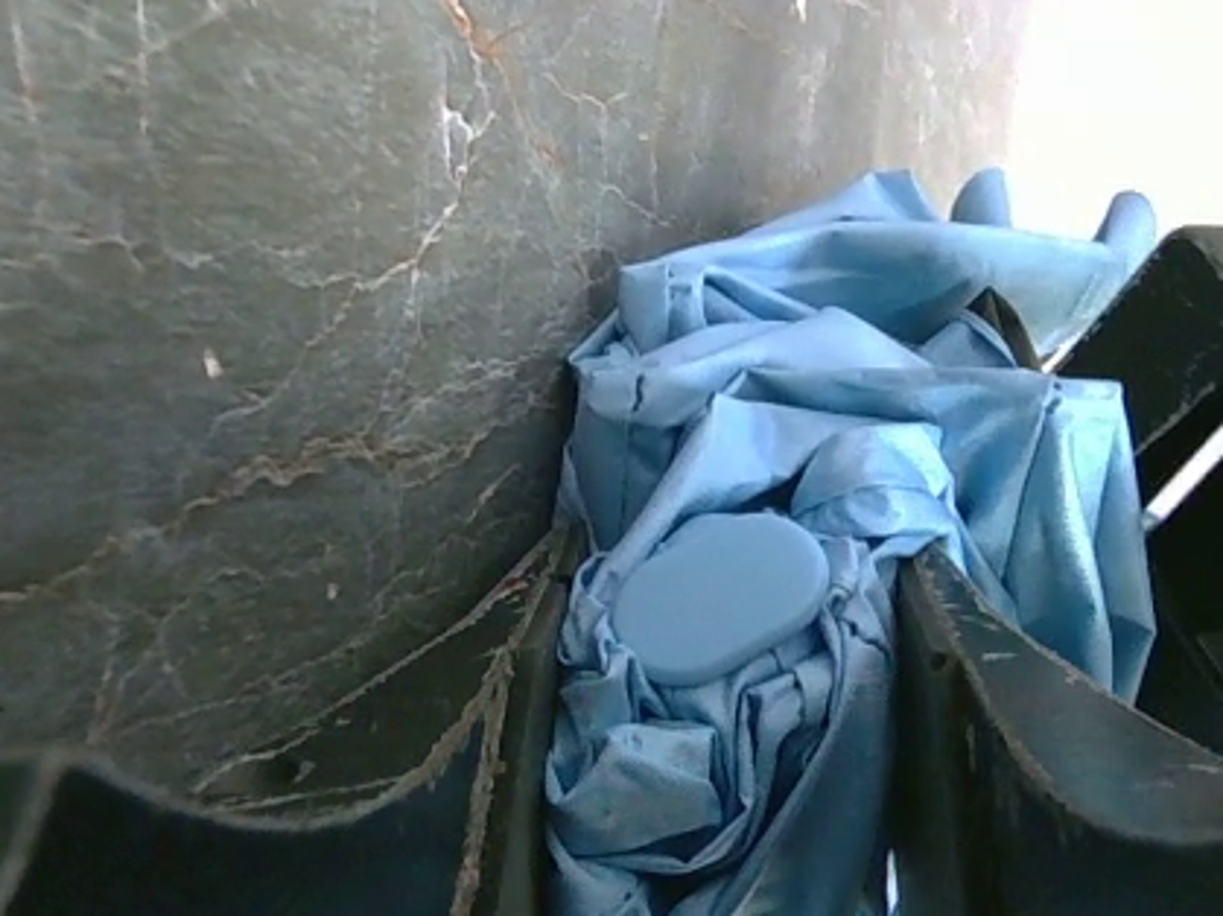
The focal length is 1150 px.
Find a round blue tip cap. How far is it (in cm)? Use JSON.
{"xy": [734, 581], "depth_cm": 11.5}
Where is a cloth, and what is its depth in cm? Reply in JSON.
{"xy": [801, 369], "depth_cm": 14.0}
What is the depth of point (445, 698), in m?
0.09
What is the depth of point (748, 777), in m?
0.11
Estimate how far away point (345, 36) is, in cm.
9.8
